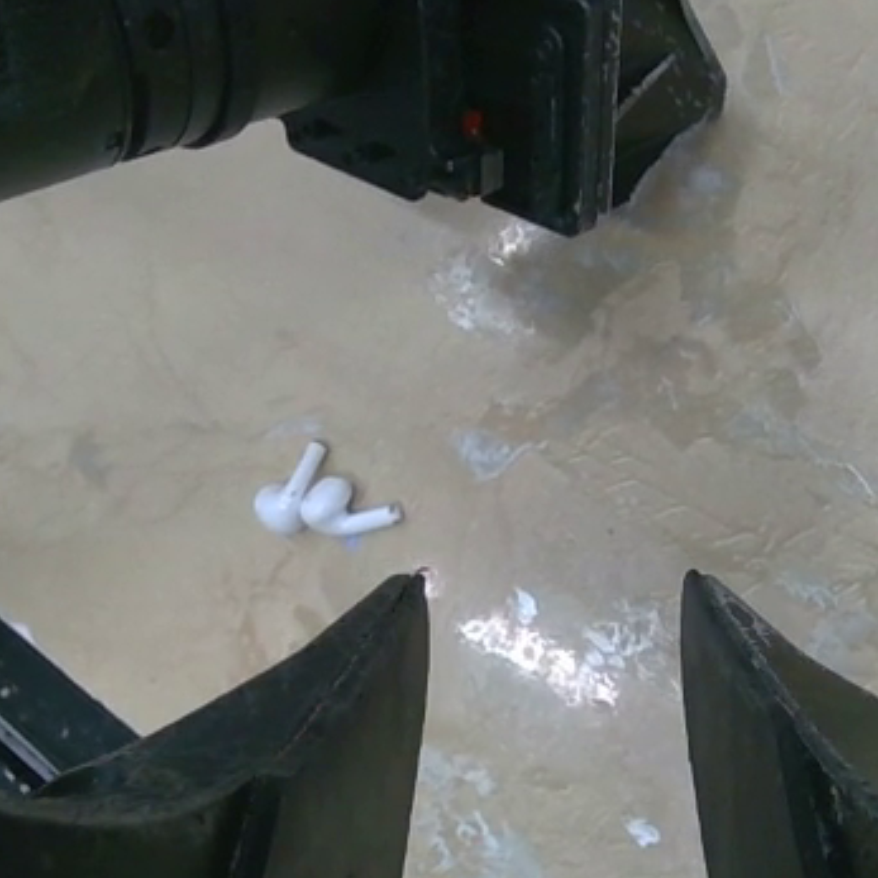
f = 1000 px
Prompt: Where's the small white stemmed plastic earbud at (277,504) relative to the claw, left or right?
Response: Left, judging by the image.

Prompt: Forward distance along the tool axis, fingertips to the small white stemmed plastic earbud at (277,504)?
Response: The small white stemmed plastic earbud at (277,504): 4.3 in.

